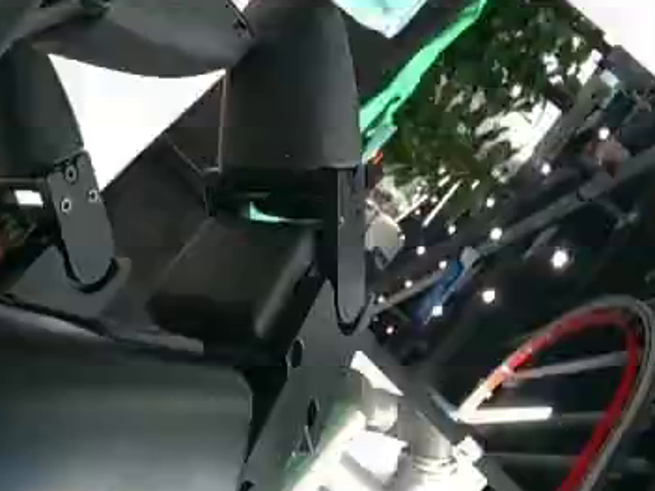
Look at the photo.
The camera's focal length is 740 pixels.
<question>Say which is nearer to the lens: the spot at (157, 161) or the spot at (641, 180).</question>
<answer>the spot at (157, 161)</answer>
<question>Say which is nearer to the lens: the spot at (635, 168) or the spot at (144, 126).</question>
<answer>the spot at (144, 126)</answer>
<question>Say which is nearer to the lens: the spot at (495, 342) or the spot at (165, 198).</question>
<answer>the spot at (165, 198)</answer>
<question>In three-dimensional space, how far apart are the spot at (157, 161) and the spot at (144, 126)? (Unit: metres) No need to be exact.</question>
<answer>0.5m</answer>
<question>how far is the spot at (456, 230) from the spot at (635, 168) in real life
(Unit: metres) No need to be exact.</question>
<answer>1.2m</answer>
